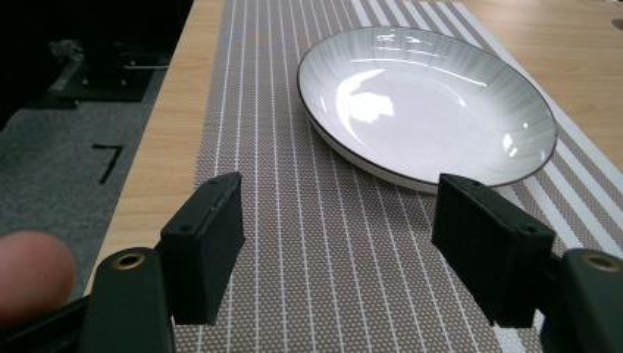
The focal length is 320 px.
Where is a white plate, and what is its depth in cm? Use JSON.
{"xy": [425, 109], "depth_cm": 26.1}
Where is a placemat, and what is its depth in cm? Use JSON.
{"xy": [344, 284], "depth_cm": 16.3}
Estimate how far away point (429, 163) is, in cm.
22.2
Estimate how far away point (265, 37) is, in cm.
31.2
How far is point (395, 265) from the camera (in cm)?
17.2
